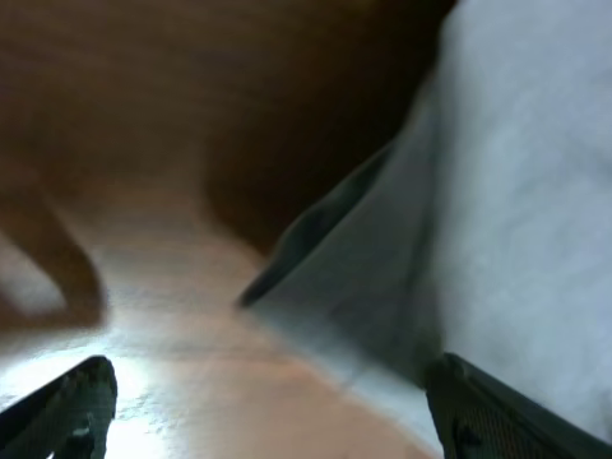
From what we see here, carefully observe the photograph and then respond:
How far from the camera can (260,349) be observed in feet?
0.436

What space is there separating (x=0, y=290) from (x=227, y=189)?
60 millimetres

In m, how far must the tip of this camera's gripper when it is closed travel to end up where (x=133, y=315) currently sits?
0.042

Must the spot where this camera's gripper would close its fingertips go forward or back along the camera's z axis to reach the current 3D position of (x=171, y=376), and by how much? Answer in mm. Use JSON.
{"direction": "forward", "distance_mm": 24}

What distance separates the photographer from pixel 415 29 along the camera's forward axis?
0.135 meters

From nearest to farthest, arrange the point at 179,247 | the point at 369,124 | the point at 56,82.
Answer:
the point at 56,82 < the point at 179,247 < the point at 369,124

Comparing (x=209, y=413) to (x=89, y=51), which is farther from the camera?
(x=209, y=413)

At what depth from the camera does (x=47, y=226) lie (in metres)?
0.092

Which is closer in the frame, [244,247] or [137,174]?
[137,174]

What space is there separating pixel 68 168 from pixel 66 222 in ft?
0.042

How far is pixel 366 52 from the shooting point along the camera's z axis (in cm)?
12.8

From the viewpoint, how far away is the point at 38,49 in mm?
84

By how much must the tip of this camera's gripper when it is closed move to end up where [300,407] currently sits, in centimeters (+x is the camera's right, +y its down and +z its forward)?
(0.6, 3.0, 5.3)

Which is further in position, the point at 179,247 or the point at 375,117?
the point at 375,117

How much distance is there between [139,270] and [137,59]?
53 mm

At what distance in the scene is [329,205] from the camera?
0.420 feet

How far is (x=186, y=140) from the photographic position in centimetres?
10.5

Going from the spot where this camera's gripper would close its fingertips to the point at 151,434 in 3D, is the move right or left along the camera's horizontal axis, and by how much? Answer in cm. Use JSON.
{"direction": "left", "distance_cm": 3.8}

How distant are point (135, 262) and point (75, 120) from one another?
0.037 metres

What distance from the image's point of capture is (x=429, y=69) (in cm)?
14.2

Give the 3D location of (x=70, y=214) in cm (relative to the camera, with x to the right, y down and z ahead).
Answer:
(-5.6, -0.3, 9.4)

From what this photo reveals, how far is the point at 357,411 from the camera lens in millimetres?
165

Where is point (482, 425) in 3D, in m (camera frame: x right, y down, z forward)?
(0.031, 0.035, 0.076)

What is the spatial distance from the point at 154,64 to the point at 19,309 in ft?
0.220

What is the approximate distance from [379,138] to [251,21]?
5.5cm

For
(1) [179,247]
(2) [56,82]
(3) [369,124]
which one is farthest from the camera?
(3) [369,124]

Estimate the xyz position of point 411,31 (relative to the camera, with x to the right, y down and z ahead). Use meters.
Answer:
(0.033, -0.063, 0.135)
